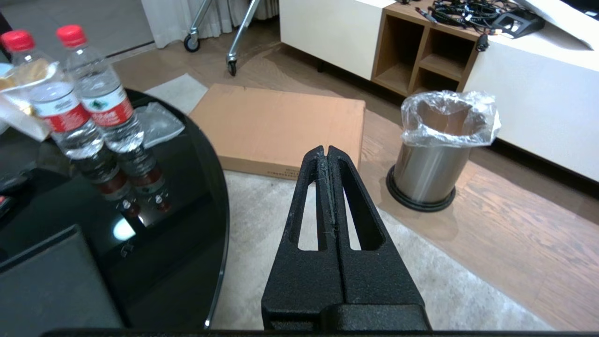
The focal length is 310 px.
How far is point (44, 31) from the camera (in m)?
2.29
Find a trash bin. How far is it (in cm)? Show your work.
Position in the image: (452, 123)
Endpoints: (431, 211), (455, 92)
Size in the image = √((455 - 431)² + (211 - 92)²) = 121 px
Actual size ≈ 37.6 cm
Distance from the camera = focal length × actual size / size in the image = 310 × 37.6 / 121 = 96.3 cm
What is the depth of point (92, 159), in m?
0.51
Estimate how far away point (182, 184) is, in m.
0.49
